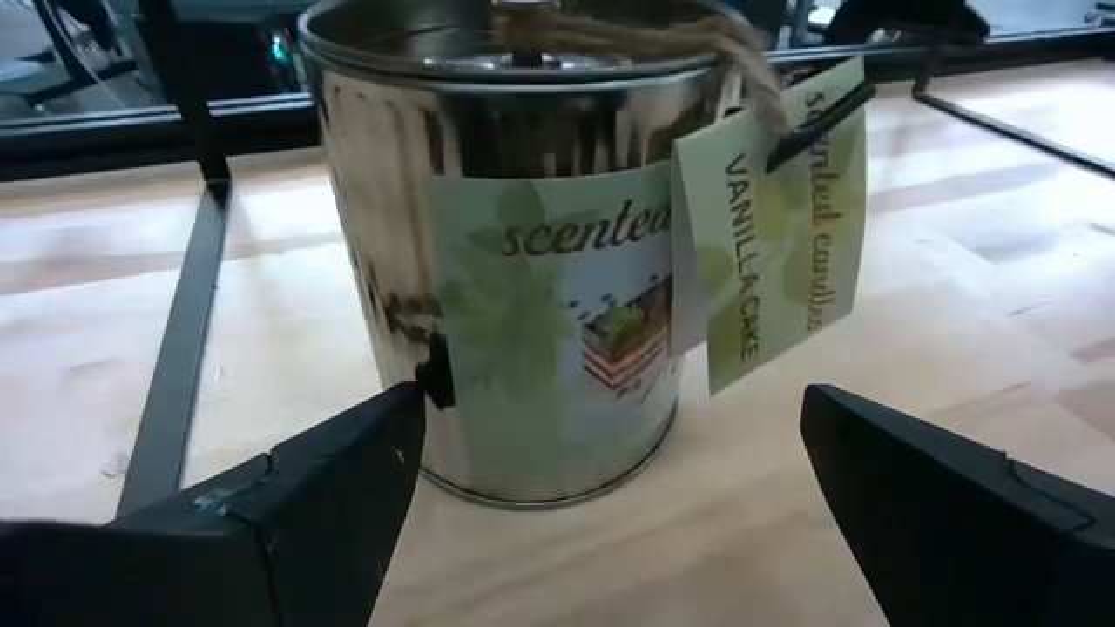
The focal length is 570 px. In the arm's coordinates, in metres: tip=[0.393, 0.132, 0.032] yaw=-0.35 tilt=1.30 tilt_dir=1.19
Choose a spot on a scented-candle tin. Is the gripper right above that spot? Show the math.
Scented-candle tin: pixel (507, 262)
Spot straight below the gripper: (589, 525)
Gap right in the picture ≈ -0.022 m
Gap up in the picture ≈ 0.003 m
Picture right, in the arm's axes = (cos(yaw), sin(yaw)) = (cos(-0.35), sin(-0.35)) = (0.939, -0.343)
Picture up, in the arm's axes = (-sin(yaw), cos(yaw)) = (0.343, 0.939)
Move = gap right × picture right + gap up × picture up = -0.022 × (0.939, -0.343) + 0.003 × (0.343, 0.939) = (-0.020, 0.010) m
Goal = tip + move = (0.393, 0.132) + (-0.020, 0.010) = (0.373, 0.142) m
Distance to move = √((-0.020)² + 0.010²) = 0.022 m
Lined up (within 0.02 m)? 0.022 ≥ 0.02, so no
